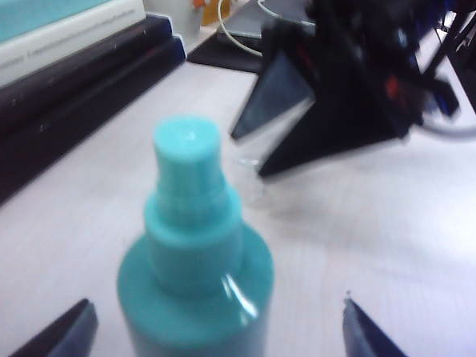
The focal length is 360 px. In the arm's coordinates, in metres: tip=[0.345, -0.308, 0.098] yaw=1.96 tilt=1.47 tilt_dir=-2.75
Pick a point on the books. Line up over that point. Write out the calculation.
Books: pixel (62, 53)
Going straight down, the gripper lands at: (216, 311)
Error right in the picture ~ -0.147 m
Error up in the picture ~ 0.237 m
Picture right, in the arm's axes = (cos(yaw), sin(yaw)) = (cos(1.96), sin(1.96)) = (-0.379, 0.925)
Picture up, in the arm's axes = (-sin(yaw), cos(yaw)) = (-0.925, -0.379)
Move = error right * picture right + error up * picture up = -0.147 * (-0.379, 0.925) + 0.237 * (-0.925, -0.379) = (-0.164, -0.226) m
Target = tip + move = (0.345, -0.308) + (-0.164, -0.226) = (0.181, -0.534) m
Distance to move = sqrt((-0.164)**2 + (-0.226)**2) = 0.279 m
Lined up already (within 0.02 m)? 0.279 >= 0.02, so no
